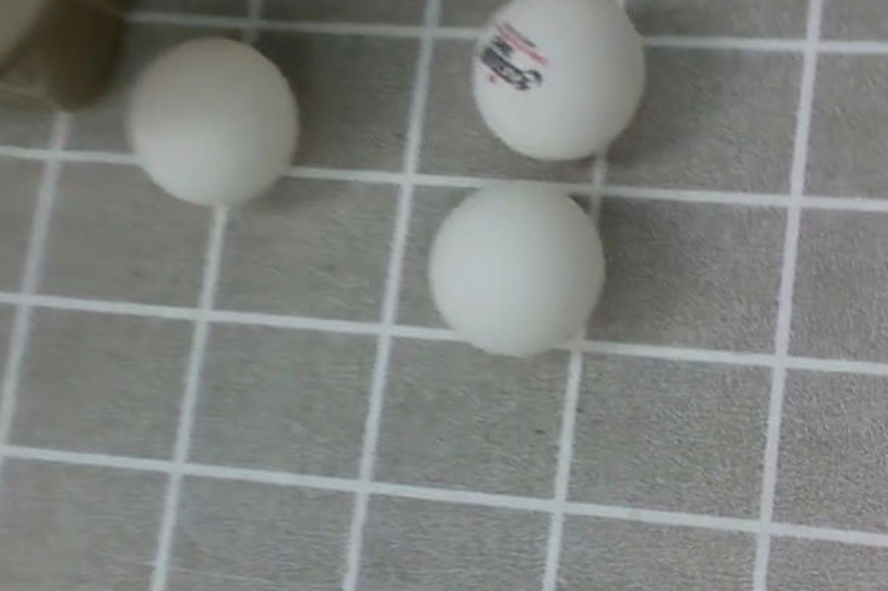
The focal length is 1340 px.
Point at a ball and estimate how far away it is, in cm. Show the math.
Pixel: (215, 105)
Opposite edges: (126, 122), (297, 122)
Size in the image = 297 − 126 = 171 px
Physical size ≈ 4.1 cm
Distance from the camera = focal length × physical size / size in the image = 1340 × 4.1 / 171 = 32.1 cm
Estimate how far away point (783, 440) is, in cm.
32.0
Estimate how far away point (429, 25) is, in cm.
35.3
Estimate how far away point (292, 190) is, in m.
0.35
